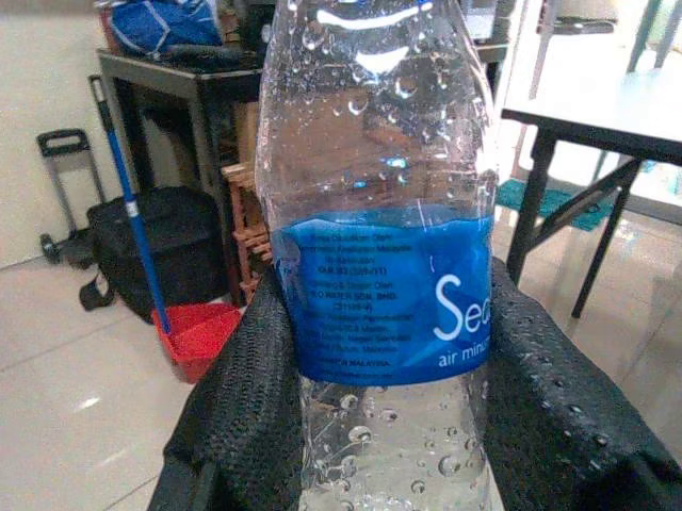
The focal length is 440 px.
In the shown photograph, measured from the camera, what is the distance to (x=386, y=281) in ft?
0.216

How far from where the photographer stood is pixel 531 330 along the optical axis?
73mm

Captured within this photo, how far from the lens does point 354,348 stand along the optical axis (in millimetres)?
69

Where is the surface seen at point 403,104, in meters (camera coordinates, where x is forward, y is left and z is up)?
(0.070, -0.010, 0.024)

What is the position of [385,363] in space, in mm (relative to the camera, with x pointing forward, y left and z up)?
(68, -7, -17)

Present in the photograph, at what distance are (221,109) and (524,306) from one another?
1.088 meters

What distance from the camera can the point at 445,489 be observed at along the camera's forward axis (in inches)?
3.24

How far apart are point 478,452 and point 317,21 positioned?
0.269ft

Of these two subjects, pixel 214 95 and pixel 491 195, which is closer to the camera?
pixel 491 195

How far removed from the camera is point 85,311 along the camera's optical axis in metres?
1.239

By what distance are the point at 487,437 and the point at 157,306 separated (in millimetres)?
1018

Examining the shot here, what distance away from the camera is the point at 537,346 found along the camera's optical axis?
0.068 meters

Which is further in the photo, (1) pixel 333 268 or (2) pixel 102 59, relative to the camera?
(2) pixel 102 59

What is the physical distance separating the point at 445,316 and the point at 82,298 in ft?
4.679

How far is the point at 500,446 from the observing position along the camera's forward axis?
73mm

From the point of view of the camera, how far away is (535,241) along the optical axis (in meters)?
0.796

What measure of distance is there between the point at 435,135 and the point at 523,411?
0.044 meters

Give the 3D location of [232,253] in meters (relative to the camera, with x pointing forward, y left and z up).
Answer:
(1.180, 0.300, 0.001)

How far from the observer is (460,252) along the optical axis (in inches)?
2.65

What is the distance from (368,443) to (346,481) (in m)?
0.013

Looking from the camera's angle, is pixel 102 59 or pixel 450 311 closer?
pixel 450 311
